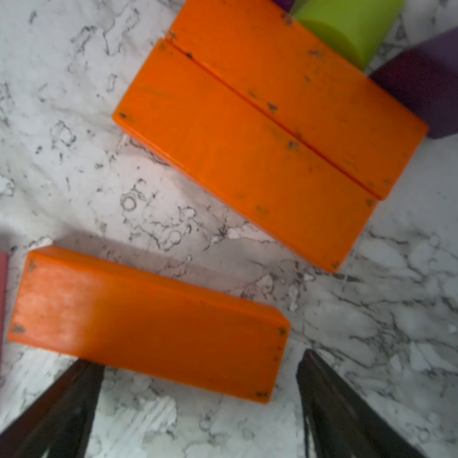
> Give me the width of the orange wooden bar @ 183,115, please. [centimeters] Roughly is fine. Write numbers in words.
Three centimetres
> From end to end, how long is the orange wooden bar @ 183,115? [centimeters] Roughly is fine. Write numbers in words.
Nine centimetres
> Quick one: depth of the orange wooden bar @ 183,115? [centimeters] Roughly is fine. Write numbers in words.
Eight centimetres
